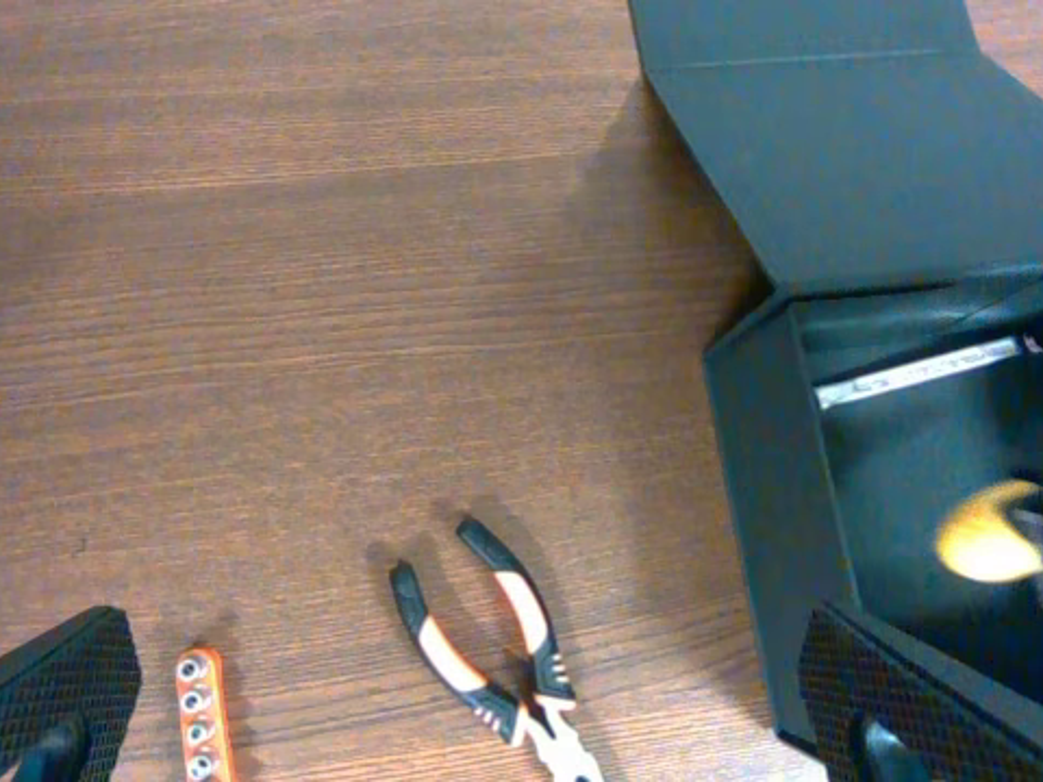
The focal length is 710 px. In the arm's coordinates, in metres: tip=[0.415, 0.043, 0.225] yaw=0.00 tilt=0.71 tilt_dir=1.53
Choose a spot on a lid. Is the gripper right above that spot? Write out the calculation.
Lid: pixel (902, 174)
Going straight down, the gripper lands at: (450, 595)
Gap right in the picture ~ 0.209 m
Gap up in the picture ~ 0.194 m
Picture right, in the arm's axes = (cos(yaw), sin(yaw)) = (cos(0.00), sin(0.00)) = (1.000, 0.000)
Picture up, in the arm's axes = (-sin(yaw), cos(yaw)) = (0.000, 1.000)
Move = gap right * picture right + gap up * picture up = 0.209 * (1.000, 0.000) + 0.194 * (0.000, 1.000) = (0.209, 0.194) m
Target = tip + move = (0.415, 0.043) + (0.209, 0.194) = (0.624, 0.237) m
Distance to move = sqrt(0.209**2 + 0.194**2) = 0.285 m
Lined up (within 0.02 m)? 0.285 >= 0.02, so no
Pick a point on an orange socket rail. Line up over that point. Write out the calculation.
Orange socket rail: pixel (203, 665)
Going straight down, the gripper lands at: (450, 595)
Gap right in the picture ~ -0.104 m
Gap up in the picture ~ -0.031 m
Picture right, in the arm's axes = (cos(yaw), sin(yaw)) = (cos(0.00), sin(0.00)) = (1.000, 0.000)
Picture up, in the arm's axes = (-sin(yaw), cos(yaw)) = (0.000, 1.000)
Move = gap right * picture right + gap up * picture up = -0.104 * (1.000, 0.000) + (-0.031) * (0.000, 1.000) = (-0.104, -0.031) m
Target = tip + move = (0.415, 0.043) + (-0.104, -0.031) = (0.311, 0.012) m
Distance to move = sqrt((-0.104)**2 + (-0.031)**2) = 0.109 m
Lined up before the move (within 0.02 m)? 0.109 >= 0.02, so no
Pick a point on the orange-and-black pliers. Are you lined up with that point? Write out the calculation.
Orange-and-black pliers: pixel (518, 717)
Going straight down, the gripper lands at: (450, 595)
Gap right in the picture ~ 0.029 m
Gap up in the picture ~ -0.050 m
Picture right, in the arm's axes = (cos(yaw), sin(yaw)) = (cos(0.00), sin(0.00)) = (1.000, 0.000)
Picture up, in the arm's axes = (-sin(yaw), cos(yaw)) = (0.000, 1.000)
Move = gap right * picture right + gap up * picture up = 0.029 * (1.000, 0.000) + (-0.050) * (0.000, 1.000) = (0.029, -0.050) m
Target = tip + move = (0.415, 0.043) + (0.029, -0.050) = (0.444, -0.007) m
Distance to move = sqrt(0.029**2 + (-0.050)**2) = 0.058 m
Lined up (within 0.02 m)? 0.058 >= 0.02, so no
